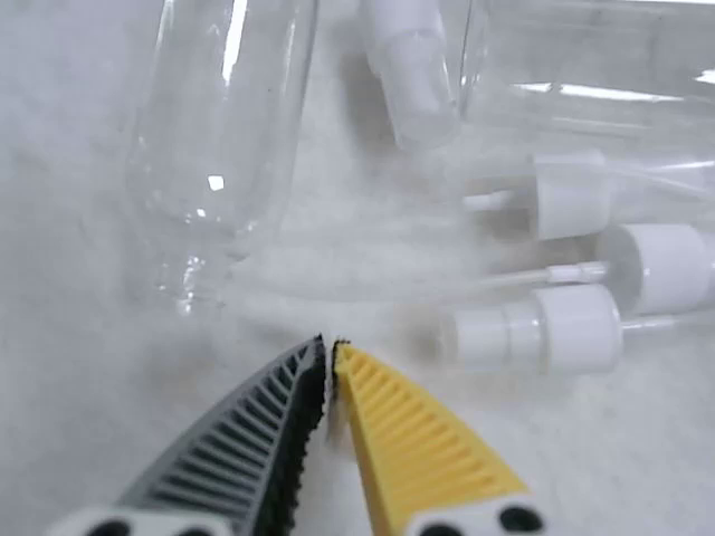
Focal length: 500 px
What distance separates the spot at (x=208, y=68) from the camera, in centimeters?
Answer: 16.0 cm from the camera.
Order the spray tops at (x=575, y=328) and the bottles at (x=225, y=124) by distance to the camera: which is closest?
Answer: I'd say the spray tops.
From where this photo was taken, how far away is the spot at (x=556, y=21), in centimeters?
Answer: 15.3 cm.
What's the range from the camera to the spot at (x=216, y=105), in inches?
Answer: 6.2 in from the camera.
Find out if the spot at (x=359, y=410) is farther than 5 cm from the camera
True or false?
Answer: True.
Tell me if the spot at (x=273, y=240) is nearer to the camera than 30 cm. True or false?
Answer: True.
